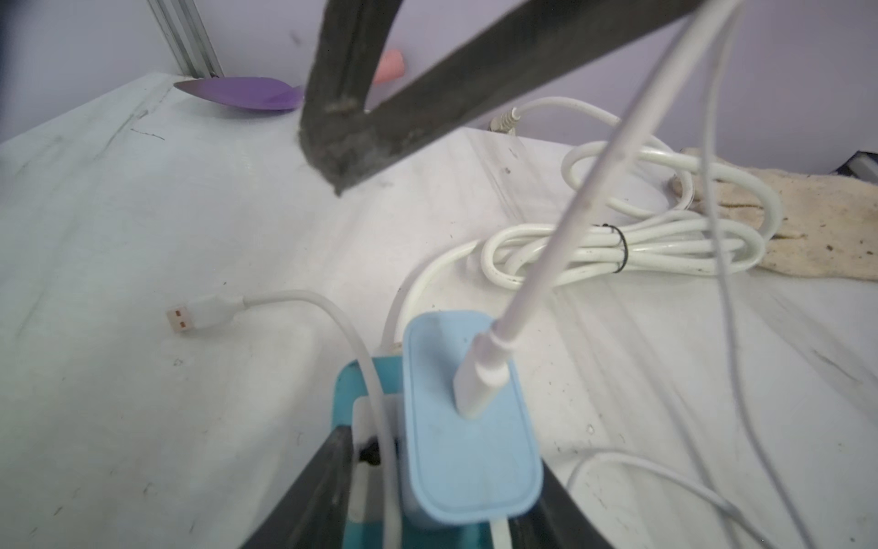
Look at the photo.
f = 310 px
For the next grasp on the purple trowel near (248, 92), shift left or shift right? The purple trowel near (248, 92)? left.
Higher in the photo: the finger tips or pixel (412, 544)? In the photo, the finger tips appear higher than pixel (412, 544).
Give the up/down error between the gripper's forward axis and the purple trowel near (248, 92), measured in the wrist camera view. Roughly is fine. The purple trowel near (248, 92) is 10 cm up.
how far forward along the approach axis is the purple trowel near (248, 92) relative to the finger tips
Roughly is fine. About 28 cm along the axis.
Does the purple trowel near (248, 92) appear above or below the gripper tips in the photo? The purple trowel near (248, 92) appears above the gripper tips in the photo.
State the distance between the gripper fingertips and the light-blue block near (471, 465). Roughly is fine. Distance is 4 cm.
